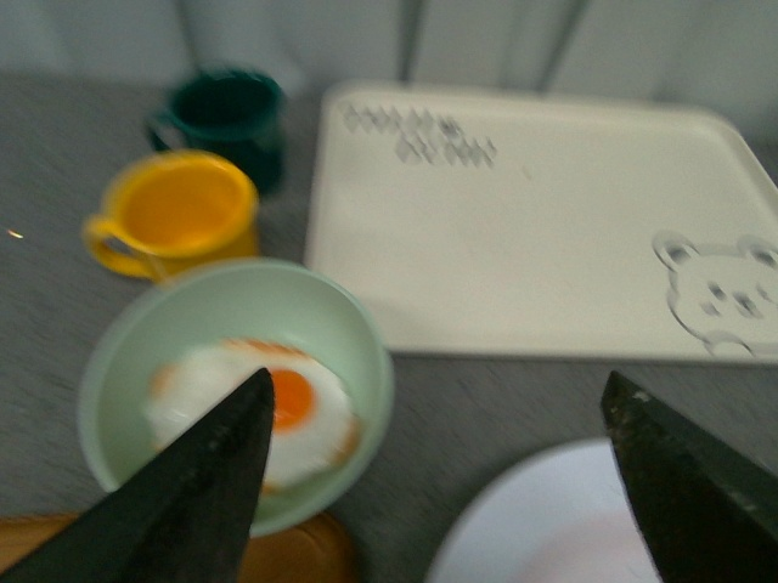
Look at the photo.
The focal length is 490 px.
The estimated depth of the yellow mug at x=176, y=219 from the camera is 11.7 in.
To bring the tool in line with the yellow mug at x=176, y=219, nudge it left.
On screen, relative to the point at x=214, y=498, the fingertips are higher.
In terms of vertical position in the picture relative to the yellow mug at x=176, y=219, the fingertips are further down.
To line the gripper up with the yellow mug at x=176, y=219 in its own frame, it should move 5.5 in left and 1.5 in down.
